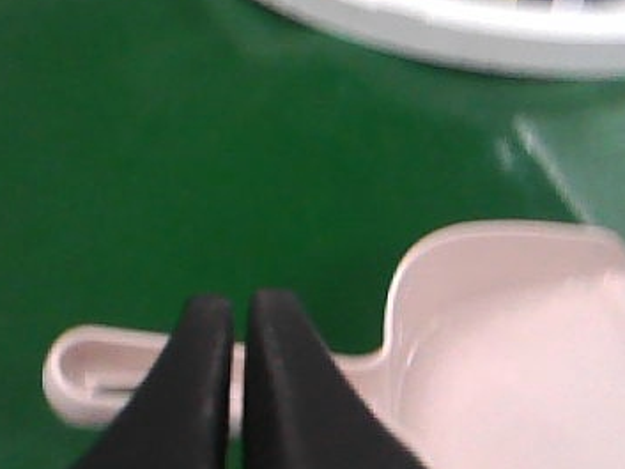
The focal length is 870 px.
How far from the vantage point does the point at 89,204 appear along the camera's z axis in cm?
47.8

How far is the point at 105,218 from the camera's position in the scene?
47.1 centimetres

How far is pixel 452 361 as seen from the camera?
42.2 cm

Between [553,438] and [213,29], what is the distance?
370 millimetres

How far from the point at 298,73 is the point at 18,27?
8.04 inches

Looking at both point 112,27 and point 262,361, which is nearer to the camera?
point 262,361

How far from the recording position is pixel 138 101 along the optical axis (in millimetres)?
552

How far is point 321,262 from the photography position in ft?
1.526

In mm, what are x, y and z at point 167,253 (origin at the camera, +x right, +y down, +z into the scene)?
(-76, 10, 457)

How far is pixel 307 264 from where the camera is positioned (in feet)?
1.518

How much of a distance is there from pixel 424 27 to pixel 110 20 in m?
0.227

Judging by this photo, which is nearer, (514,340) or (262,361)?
(262,361)

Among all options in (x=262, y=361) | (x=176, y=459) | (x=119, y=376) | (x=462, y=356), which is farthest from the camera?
(x=462, y=356)

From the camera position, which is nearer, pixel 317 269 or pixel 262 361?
pixel 262 361

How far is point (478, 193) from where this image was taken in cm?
51.9

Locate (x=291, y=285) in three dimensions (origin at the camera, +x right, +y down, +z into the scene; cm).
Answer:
(-1.1, 2.6, 45.1)

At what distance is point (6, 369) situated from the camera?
1.300ft

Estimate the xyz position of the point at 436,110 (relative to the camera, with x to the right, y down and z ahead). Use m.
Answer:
(0.081, -0.081, 0.577)

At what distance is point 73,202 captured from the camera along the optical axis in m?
0.478

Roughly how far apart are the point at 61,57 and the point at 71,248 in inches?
7.37

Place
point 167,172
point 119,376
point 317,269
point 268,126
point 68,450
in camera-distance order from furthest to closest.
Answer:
point 268,126
point 167,172
point 317,269
point 68,450
point 119,376

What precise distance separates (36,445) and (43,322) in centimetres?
6.5

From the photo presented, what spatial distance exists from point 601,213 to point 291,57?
228 mm
